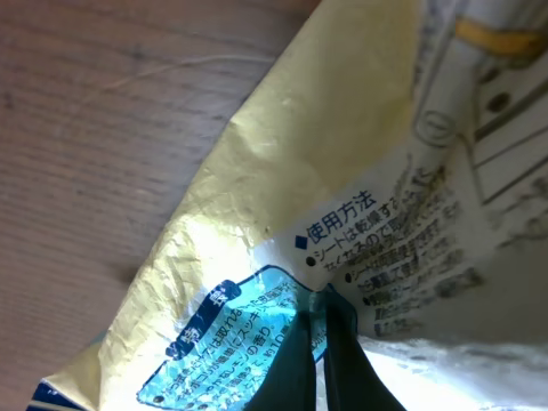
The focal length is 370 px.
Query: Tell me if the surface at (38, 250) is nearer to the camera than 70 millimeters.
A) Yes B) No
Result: B
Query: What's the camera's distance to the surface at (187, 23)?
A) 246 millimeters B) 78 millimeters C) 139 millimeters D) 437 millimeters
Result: B
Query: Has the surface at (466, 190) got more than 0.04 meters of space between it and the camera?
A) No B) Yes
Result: B
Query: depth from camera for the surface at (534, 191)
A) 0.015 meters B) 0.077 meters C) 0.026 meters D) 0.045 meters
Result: B
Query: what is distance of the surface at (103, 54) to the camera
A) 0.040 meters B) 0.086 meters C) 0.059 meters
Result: B
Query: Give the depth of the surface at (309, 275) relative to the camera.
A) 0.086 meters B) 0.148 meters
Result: A
